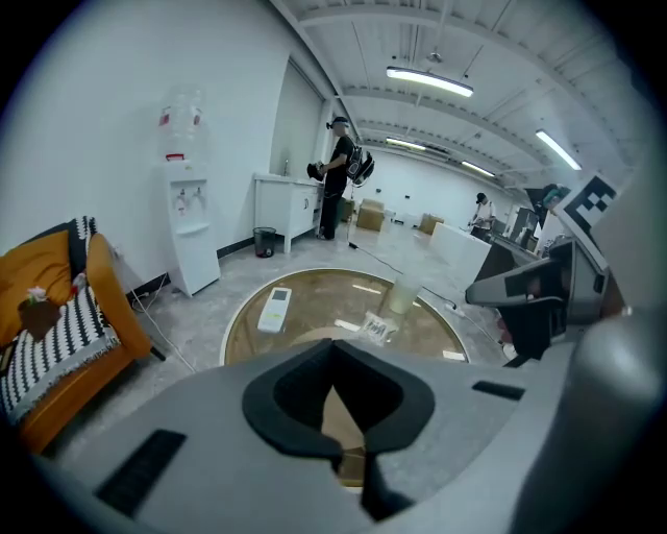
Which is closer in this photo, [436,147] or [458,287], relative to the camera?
[458,287]

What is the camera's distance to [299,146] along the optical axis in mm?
2209

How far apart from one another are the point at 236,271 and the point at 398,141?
532.1cm

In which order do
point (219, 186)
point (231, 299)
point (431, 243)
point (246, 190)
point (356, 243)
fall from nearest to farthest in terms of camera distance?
point (231, 299)
point (219, 186)
point (246, 190)
point (356, 243)
point (431, 243)

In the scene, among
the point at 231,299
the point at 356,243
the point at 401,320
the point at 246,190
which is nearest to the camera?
the point at 401,320

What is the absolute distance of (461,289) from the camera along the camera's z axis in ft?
5.33

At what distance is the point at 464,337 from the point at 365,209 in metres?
3.11

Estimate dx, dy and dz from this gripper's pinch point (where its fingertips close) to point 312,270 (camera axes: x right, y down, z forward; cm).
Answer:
(-7.4, -3.2, 46.4)

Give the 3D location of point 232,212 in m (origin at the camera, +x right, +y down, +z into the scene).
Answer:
(-0.951, -0.515, 1.366)

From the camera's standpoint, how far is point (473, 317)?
1.15 metres

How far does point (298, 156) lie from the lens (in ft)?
7.49

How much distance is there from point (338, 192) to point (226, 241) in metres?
1.54

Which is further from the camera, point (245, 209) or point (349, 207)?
point (349, 207)

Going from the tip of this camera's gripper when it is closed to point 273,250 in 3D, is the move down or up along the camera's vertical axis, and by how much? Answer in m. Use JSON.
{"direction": "up", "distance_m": 0.201}

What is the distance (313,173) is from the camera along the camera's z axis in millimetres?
1950

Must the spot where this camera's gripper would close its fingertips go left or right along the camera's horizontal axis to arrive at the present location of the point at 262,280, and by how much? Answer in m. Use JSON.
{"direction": "left", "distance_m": 0.555}

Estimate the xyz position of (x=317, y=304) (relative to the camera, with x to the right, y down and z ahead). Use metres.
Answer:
(-0.035, 0.107, 0.421)

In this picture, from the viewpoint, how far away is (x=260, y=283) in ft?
3.84

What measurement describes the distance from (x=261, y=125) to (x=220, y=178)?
0.74 m

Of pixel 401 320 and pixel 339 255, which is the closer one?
pixel 401 320

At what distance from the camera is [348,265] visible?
5.597 ft

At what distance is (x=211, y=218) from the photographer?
2.948 feet

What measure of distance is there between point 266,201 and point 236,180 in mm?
373

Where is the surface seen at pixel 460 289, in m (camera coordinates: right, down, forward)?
(1.609, 0.307, 1.620)

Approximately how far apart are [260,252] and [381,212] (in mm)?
2873

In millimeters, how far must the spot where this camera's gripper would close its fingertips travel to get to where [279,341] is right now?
234

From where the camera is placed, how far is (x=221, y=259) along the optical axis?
1.38 metres
